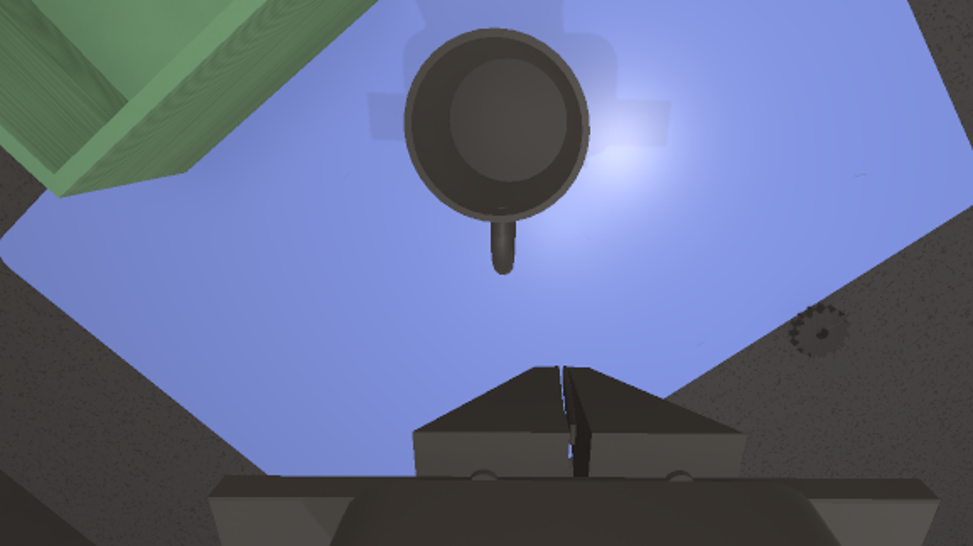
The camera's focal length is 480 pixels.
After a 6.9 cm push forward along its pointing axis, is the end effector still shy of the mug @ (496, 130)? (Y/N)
Y
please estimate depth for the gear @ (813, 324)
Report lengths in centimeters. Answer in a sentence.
The estimated depth of the gear @ (813, 324) from the camera is 32.1 cm.
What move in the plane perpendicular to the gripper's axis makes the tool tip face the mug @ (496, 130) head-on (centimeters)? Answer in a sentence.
To line the gripper up with the mug @ (496, 130), it should move 2.8 cm to the left and 5.7 cm up.
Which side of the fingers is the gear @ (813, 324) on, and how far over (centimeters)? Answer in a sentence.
The sideways correction needed to align the end effector with the gear @ (813, 324) is 18.1 cm to the right.
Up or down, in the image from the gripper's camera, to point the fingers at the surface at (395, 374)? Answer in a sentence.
Pointing the TCP at the surface at (395, 374) means moving it in the image down.
